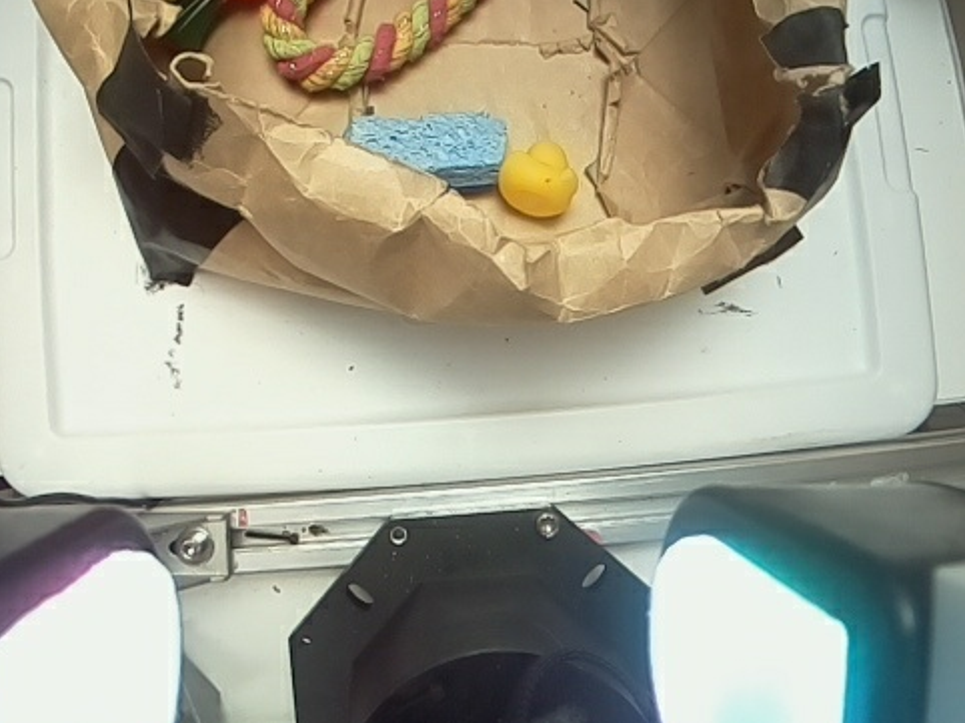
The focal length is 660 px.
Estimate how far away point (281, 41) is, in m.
0.273
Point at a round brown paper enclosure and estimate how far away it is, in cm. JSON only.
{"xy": [383, 253], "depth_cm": 18.9}
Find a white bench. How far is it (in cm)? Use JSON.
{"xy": [445, 407], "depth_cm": 27.9}
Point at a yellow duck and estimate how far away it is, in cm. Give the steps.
Pixel: (537, 181)
Edges: (497, 181), (577, 181)
Size in the image = 577 − 497 = 80 px
True size ≈ 3.3 cm
Depth = focal length × true size / size in the image = 660 × 3.3 / 80 = 27.2 cm
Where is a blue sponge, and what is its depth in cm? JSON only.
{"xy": [429, 145], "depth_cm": 26.7}
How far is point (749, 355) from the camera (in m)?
0.277
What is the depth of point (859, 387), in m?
0.274
